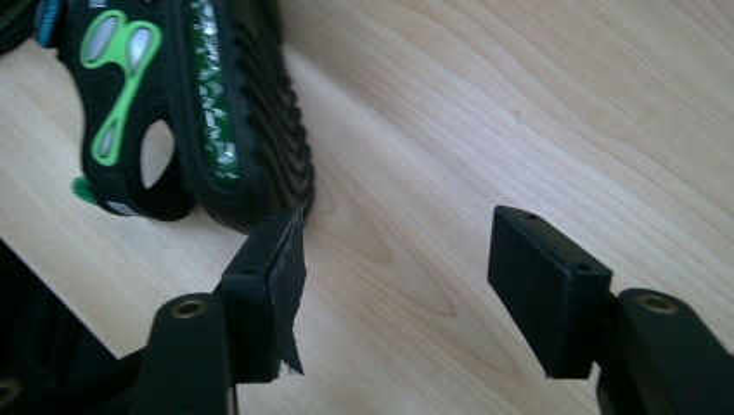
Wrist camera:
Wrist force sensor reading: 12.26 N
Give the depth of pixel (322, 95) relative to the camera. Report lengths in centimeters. 19.9
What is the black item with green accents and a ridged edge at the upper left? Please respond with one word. Sandal
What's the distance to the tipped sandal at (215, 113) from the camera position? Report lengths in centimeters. 12.0
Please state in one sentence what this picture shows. The two black jaws of a gripper are held open above a pale wood-grain surface, with a black and green sandal lying at the upper left.
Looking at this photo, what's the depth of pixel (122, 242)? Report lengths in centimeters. 18.3
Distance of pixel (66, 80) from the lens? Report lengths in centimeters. 20.0
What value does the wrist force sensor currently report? 12.26 N
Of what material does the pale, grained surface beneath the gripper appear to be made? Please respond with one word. Wood
